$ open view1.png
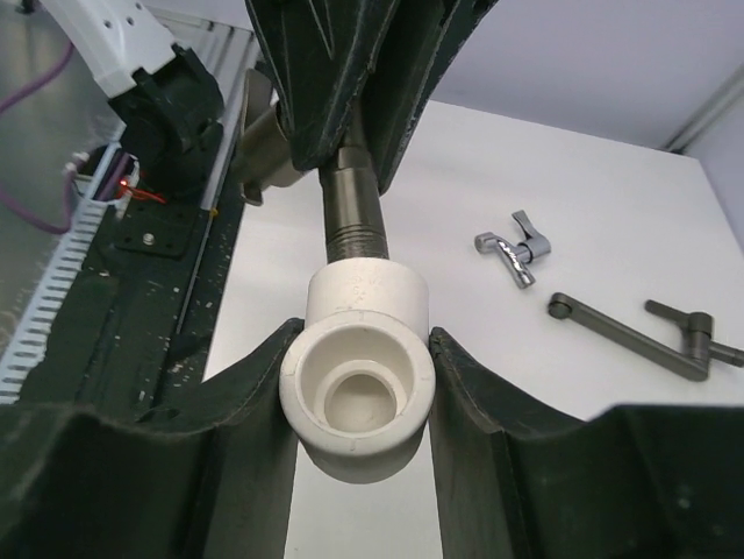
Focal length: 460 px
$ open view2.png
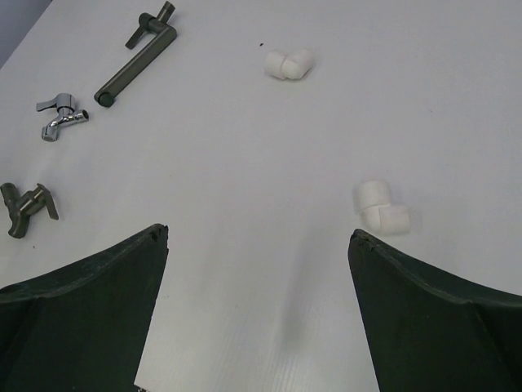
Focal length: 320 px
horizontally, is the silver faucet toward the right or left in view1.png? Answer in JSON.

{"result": "right"}

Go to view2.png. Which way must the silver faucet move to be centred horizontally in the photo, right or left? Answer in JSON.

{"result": "right"}

